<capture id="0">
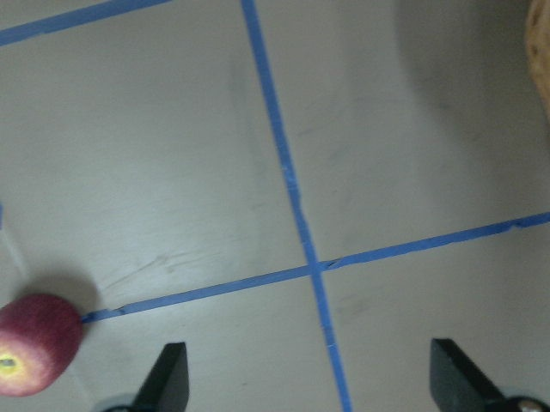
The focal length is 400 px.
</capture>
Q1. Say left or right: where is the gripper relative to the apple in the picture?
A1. right

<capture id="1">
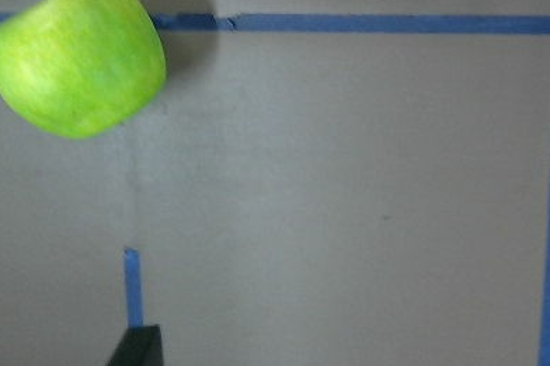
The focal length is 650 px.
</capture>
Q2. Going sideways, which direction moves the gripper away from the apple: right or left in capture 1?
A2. right

